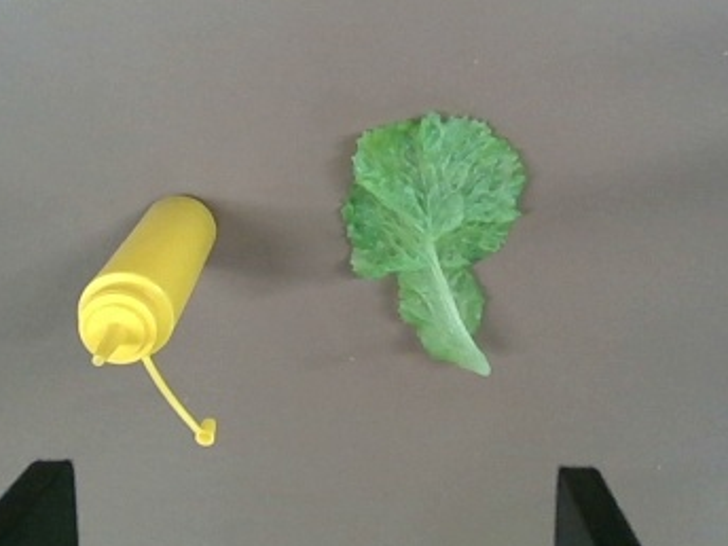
- Which is horizontally closer to the image's left edge, the close yellow plastic squeeze bottle at (134, 299) or the leaf at (430, 206)?
- the close yellow plastic squeeze bottle
- Suppose the leaf at (430, 206) was the goal and the gripper had been traveling to the left as the camera sees it. Has it overshot or stopped short?
- overshot
